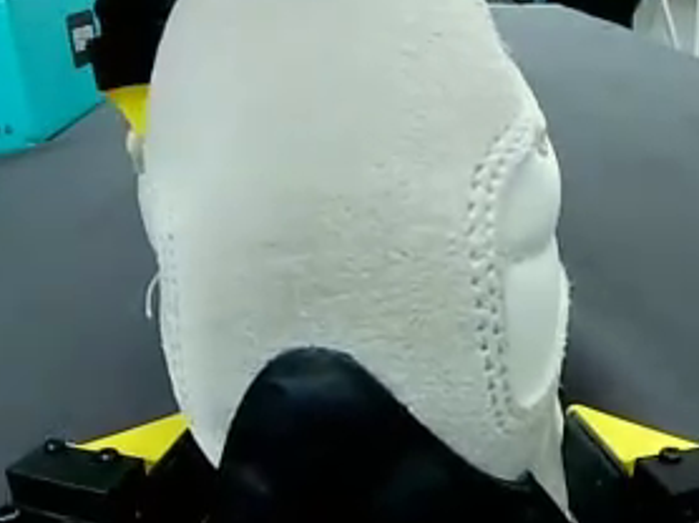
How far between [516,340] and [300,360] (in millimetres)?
30

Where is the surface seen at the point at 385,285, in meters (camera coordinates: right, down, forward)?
(0.005, 0.003, 0.069)

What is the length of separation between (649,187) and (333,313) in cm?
23.2

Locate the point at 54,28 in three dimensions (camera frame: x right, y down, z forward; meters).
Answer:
(-0.291, -0.215, 0.419)

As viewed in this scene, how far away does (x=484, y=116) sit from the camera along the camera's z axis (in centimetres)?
6.8

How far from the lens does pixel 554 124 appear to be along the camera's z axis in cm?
32.7

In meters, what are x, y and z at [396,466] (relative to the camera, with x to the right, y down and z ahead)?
(0.006, 0.028, 0.069)

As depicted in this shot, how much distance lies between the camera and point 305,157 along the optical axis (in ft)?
0.225

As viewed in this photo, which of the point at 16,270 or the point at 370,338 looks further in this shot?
the point at 16,270

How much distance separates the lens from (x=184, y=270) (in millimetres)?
75

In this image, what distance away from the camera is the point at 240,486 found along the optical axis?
7.2cm

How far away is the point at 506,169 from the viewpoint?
0.068m

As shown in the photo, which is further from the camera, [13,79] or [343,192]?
[13,79]

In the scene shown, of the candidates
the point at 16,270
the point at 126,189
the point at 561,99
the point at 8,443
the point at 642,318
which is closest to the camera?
the point at 8,443

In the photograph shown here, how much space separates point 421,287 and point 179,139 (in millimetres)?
40

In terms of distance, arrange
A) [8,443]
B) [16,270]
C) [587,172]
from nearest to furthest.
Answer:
[8,443] < [16,270] < [587,172]

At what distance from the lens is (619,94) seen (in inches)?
14.84

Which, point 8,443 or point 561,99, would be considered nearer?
point 8,443

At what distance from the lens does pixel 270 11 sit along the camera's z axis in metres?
0.067

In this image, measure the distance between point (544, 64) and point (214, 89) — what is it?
0.494 metres

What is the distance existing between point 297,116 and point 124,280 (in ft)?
0.579

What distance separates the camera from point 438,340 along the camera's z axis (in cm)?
7.0
